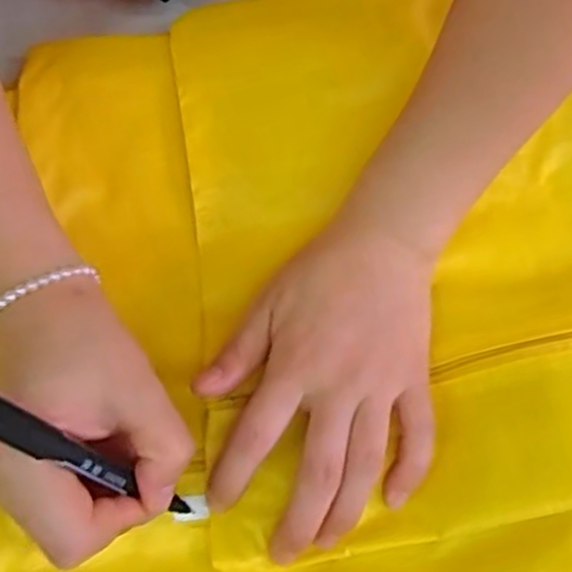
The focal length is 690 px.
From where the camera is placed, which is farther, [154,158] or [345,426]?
[154,158]

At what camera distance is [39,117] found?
1.207 ft

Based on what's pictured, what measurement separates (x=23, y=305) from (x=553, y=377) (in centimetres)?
22.8

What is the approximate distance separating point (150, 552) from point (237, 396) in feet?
0.236

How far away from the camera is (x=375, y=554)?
1.010 ft

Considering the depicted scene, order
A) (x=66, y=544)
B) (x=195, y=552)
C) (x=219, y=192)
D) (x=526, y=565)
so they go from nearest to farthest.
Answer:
(x=66, y=544) → (x=526, y=565) → (x=195, y=552) → (x=219, y=192)

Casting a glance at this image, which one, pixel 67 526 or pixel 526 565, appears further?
pixel 526 565

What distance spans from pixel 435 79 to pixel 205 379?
171 millimetres

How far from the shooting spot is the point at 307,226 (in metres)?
0.373

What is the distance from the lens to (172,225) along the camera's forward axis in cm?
36.8

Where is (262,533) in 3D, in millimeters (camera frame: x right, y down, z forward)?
(-9, 104, 315)

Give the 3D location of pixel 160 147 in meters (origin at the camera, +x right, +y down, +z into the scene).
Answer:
(-0.068, -0.076, 0.372)

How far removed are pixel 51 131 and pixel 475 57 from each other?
223 millimetres

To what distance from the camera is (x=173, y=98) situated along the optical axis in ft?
1.222

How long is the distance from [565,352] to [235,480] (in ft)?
0.516

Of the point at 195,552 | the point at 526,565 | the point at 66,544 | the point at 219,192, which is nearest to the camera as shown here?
the point at 66,544

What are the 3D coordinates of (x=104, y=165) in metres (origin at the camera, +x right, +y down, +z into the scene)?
(-0.096, -0.065, 0.370)

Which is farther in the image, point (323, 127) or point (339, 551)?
point (323, 127)

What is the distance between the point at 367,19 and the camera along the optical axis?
37.1 centimetres

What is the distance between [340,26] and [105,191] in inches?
6.18

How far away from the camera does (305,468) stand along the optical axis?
29.4 centimetres

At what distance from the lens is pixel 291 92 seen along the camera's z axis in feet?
1.199

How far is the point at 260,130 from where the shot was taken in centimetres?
36.6
